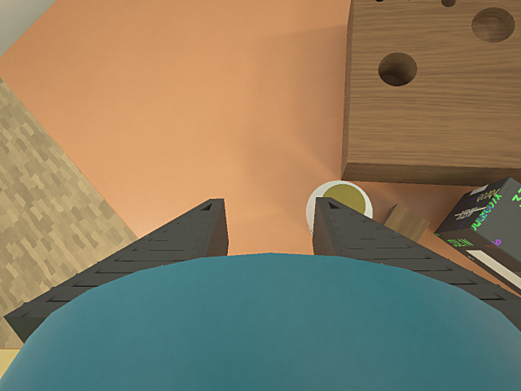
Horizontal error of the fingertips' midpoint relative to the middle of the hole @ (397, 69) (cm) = 17.5 cm
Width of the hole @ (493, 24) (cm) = 3.4 cm
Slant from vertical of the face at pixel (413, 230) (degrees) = 90 degrees
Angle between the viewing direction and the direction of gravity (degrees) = 14 degrees
